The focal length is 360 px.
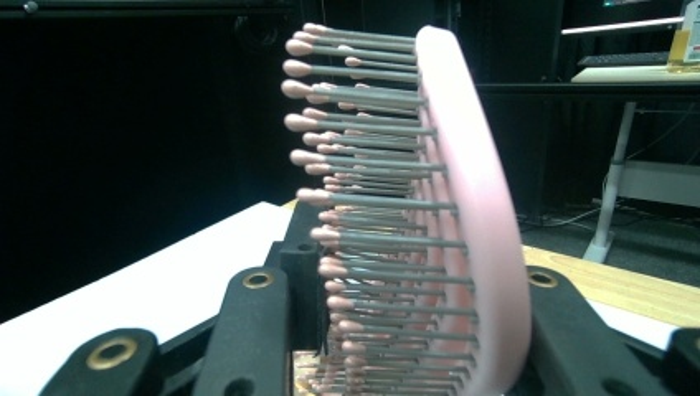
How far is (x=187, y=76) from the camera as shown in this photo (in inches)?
42.97

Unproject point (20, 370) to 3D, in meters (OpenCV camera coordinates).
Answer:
(-0.279, 0.147, 0.304)

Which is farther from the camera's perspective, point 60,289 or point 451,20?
point 451,20

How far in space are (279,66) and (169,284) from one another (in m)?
1.106

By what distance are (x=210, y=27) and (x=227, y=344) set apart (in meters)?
1.266

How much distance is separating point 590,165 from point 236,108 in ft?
4.551

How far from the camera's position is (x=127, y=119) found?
0.991 meters

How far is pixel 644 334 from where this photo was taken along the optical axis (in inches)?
10.86

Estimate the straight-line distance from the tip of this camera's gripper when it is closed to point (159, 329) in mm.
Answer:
312

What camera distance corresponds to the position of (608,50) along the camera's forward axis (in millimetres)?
1241

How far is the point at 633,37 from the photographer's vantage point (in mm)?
1187

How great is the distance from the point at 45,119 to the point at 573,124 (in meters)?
1.725

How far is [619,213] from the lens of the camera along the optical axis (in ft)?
5.459

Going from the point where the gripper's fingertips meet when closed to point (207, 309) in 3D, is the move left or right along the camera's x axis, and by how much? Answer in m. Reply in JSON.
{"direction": "left", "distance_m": 0.149}

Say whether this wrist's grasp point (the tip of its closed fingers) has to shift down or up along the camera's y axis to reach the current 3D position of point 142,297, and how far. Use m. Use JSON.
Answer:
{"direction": "down", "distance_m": 0.100}

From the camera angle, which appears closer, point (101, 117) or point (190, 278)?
point (190, 278)

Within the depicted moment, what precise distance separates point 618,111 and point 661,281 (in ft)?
4.098

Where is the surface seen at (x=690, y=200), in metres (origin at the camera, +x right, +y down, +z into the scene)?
(1.181, 0.008, 1.233)

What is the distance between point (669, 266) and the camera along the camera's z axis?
1319 millimetres

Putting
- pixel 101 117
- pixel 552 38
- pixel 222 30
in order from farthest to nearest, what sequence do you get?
pixel 552 38 > pixel 222 30 > pixel 101 117

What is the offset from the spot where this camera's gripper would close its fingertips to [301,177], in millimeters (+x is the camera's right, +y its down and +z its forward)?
(-207, -92, 1374)

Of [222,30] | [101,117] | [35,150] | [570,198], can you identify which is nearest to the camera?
[35,150]

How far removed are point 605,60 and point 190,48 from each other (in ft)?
4.246

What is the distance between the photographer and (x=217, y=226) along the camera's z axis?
515 mm

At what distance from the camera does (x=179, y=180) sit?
44.71 inches

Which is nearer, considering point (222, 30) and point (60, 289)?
point (60, 289)

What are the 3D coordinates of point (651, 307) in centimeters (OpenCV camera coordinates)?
(27.3, 9.9, 32.2)
